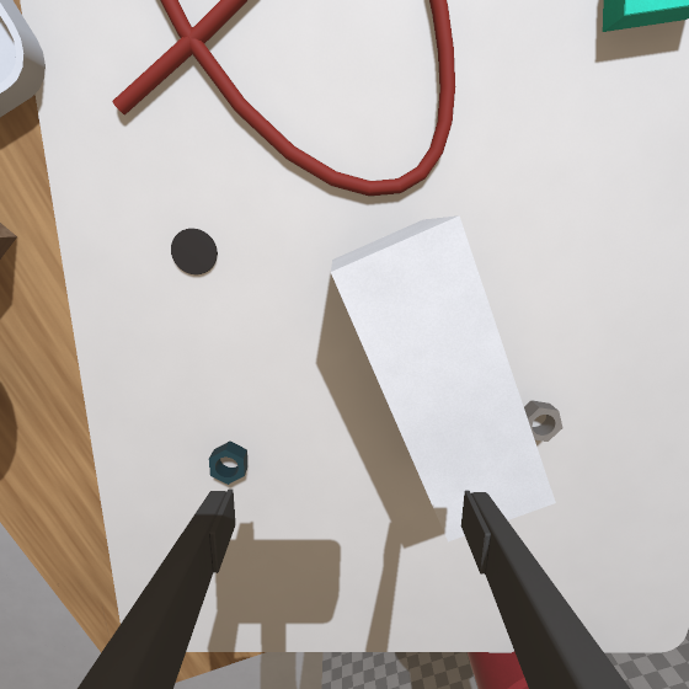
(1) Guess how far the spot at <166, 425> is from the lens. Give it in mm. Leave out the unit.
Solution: 232
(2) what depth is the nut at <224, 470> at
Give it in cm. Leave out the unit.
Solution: 23.5
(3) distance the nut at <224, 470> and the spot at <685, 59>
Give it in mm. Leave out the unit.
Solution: 307
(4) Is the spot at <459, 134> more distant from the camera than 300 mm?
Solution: No.
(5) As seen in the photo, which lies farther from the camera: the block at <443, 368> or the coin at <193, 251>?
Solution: coin
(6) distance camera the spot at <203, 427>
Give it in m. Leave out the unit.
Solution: 0.232
